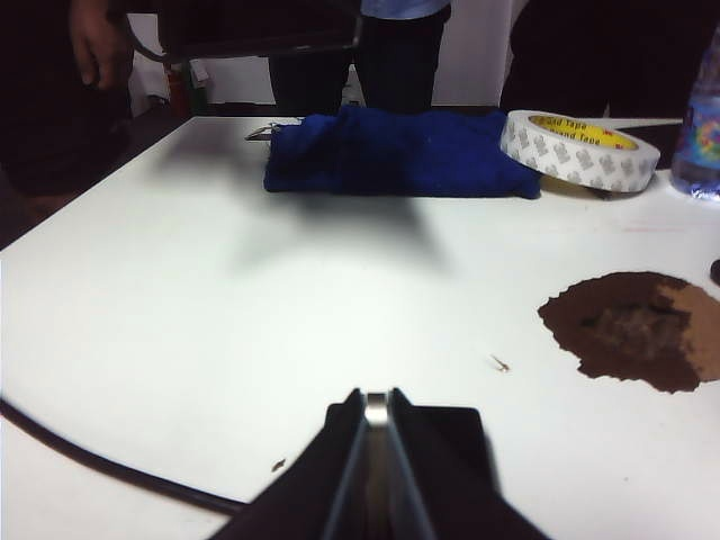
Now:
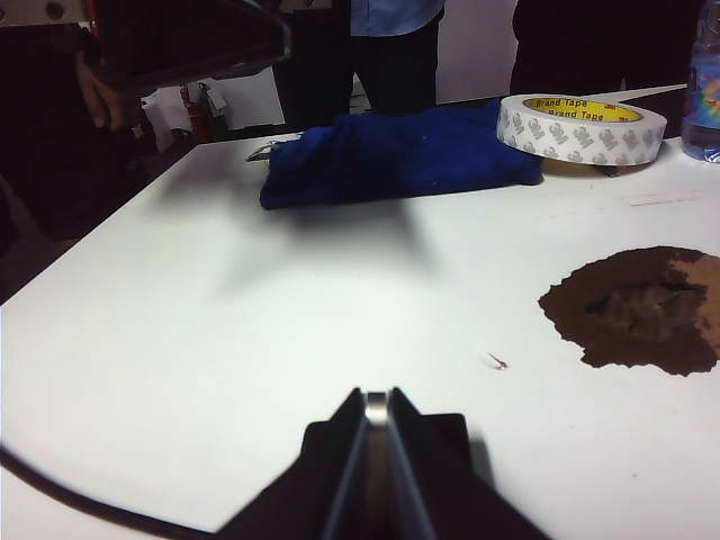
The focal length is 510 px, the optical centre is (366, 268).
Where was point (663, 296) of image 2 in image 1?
[650, 318]
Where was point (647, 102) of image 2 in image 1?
[641, 133]
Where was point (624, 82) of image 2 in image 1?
[609, 109]
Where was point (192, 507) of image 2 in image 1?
[206, 476]
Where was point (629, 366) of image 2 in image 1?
[621, 379]
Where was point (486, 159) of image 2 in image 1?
[490, 168]
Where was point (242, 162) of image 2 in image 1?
[242, 140]
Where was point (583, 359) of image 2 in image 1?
[579, 369]
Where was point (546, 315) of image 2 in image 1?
[545, 325]
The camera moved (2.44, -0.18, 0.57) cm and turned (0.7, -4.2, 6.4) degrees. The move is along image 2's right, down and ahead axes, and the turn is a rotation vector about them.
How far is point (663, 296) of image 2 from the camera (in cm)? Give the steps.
Match in image 1: (650, 318)
Lens distortion: small
Without the rotation = (650, 318) rotated by (-0.7, 4.2, -6.4) degrees = (706, 291)
Parallax in x = 706 − 663 = 43 px
Pixels from centre = 706 − 366 = 340 px
Depth = (focal length × move right − pixels from centre × move ahead) / parallax = (510 × 2.44 − 340 × 0.57) / 43 = (1244.4 − 193.8) / 43 = 1050.6 / 43 = 24.4 cm
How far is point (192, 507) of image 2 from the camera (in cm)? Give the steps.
Match in image 1: (206, 476)
Lens distortion: small
Without the rotation = (206, 476) rotated by (-0.7, 4.2, -6.4) degrees = (269, 494)
Parallax in x = 269 − 192 = 77 px
Pixels from centre = 269 − 366 = -97 px
Depth = (focal length × move right − pixels from centre × move ahead) / parallax = (510 × 2.44 − (-97) × 0.57) / 77 = (1244.4 − (-55.29)) / 77 = 1299.69 / 77 = 16.9 cm
